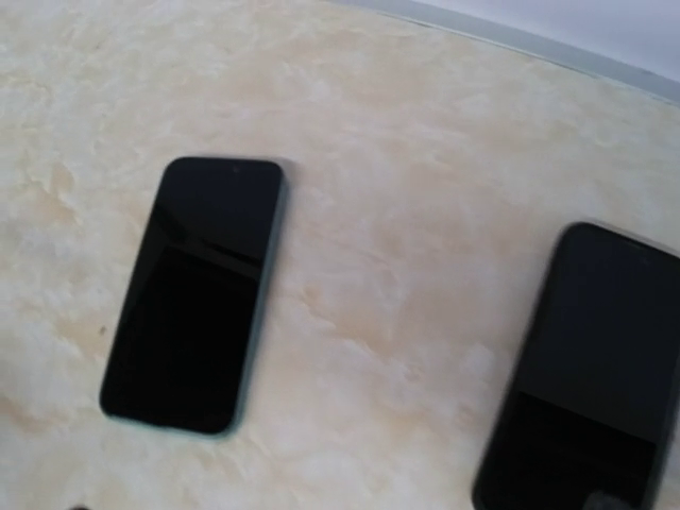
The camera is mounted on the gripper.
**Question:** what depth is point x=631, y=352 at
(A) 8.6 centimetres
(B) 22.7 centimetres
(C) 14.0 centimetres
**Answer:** (B)

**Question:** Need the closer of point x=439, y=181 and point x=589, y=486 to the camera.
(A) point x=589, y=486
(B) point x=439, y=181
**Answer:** (A)

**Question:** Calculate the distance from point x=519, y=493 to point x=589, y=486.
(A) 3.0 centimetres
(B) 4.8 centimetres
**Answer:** (A)

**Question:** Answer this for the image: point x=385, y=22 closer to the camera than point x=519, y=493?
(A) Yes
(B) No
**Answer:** (B)

